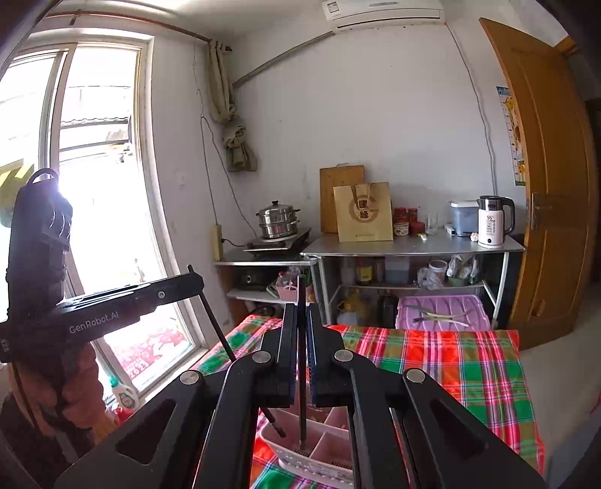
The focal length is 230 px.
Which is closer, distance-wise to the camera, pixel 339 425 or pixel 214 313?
pixel 339 425

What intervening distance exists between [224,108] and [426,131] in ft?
4.476

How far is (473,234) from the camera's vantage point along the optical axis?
3.068ft

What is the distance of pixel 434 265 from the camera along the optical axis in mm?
1311

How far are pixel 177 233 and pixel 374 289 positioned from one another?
131.5cm

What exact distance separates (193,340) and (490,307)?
192.2 centimetres

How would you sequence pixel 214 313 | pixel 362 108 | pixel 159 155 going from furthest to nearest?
pixel 214 313 > pixel 362 108 > pixel 159 155

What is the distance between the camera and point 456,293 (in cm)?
120.4

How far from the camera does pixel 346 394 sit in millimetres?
67

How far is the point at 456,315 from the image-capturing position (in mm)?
1009

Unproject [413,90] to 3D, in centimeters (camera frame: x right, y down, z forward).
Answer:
(73.1, -103.6, 107.0)

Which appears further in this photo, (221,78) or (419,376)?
(221,78)

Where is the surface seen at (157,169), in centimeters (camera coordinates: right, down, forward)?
(-81.9, -48.4, 110.4)

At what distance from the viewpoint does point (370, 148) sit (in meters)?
1.332

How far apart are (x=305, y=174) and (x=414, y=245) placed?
0.893 m

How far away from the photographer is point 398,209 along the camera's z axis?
1.340 meters

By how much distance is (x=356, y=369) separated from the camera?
0.237 feet
